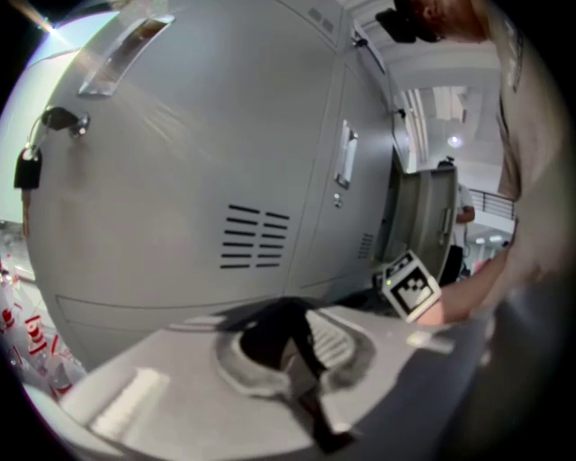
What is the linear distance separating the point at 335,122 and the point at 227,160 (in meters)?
0.163

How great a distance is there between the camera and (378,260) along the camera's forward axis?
0.564 m

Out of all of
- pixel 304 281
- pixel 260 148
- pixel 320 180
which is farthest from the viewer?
pixel 304 281

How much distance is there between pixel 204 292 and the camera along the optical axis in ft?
0.351

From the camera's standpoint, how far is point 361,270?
13.39 inches

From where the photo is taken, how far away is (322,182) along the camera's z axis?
16.9 cm

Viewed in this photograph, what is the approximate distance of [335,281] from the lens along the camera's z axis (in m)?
0.255

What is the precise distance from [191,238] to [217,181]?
4.9 centimetres

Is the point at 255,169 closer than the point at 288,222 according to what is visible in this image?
Yes

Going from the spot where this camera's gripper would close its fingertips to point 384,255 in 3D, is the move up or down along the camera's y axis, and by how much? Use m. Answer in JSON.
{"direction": "down", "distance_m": 0.063}

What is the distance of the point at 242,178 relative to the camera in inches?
4.25

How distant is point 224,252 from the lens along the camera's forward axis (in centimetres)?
11.2

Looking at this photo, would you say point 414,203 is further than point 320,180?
Yes

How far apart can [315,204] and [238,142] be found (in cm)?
11.2

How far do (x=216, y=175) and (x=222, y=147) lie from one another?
0.023 m

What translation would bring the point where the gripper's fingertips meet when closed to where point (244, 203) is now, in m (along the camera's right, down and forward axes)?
(-0.048, -0.076, 0.004)

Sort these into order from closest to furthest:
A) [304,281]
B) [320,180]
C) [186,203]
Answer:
[186,203], [320,180], [304,281]

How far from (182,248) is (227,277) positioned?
4.9cm

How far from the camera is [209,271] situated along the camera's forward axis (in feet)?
0.351

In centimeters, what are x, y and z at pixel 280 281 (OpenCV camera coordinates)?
(-1.2, 6.4, 16.2)

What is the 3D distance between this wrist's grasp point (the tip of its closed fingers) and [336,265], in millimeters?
152

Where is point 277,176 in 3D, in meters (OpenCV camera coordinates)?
(-0.012, -0.053, 0.128)

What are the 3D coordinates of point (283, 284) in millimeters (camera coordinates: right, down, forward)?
(-8, 72, 168)

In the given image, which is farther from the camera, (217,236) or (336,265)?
(336,265)

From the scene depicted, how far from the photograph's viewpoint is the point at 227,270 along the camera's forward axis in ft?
0.385

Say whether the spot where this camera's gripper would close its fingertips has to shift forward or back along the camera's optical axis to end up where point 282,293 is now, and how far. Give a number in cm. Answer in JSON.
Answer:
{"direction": "forward", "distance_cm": 5.9}

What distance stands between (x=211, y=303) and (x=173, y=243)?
0.070 meters
